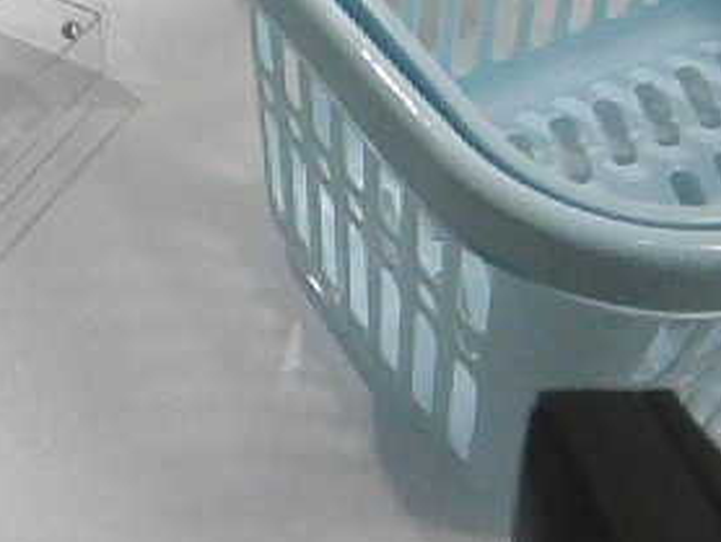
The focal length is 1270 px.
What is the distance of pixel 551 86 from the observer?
54.3 centimetres

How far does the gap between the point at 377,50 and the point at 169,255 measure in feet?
0.705

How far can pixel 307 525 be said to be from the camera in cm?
42.2

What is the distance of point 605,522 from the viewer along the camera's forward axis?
0.093m

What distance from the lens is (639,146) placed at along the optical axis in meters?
0.529

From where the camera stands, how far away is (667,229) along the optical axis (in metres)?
0.264

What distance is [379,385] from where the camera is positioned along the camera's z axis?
44.7 cm

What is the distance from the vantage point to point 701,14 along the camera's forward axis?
57.1 cm

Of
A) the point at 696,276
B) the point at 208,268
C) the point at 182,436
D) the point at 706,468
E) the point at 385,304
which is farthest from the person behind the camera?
the point at 208,268

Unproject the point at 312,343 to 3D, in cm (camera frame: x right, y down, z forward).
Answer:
(-1.8, 2.6, 46.6)

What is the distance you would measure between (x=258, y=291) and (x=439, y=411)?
0.101 meters

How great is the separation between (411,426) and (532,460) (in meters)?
0.336

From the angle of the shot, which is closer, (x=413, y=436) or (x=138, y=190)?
(x=413, y=436)

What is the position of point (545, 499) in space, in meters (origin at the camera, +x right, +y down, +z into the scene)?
(0.015, 0.018, 0.106)

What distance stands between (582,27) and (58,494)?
0.936 ft

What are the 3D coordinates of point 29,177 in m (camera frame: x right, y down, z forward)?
(-0.134, -0.037, 0.505)

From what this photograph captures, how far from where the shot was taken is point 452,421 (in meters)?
0.400

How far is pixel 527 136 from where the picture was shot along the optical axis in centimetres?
52.8

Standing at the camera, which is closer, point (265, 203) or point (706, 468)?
point (706, 468)

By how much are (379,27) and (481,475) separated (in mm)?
165

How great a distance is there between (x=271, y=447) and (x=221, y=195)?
115mm

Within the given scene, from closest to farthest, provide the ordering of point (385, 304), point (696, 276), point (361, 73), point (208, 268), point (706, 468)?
point (706, 468)
point (696, 276)
point (361, 73)
point (385, 304)
point (208, 268)
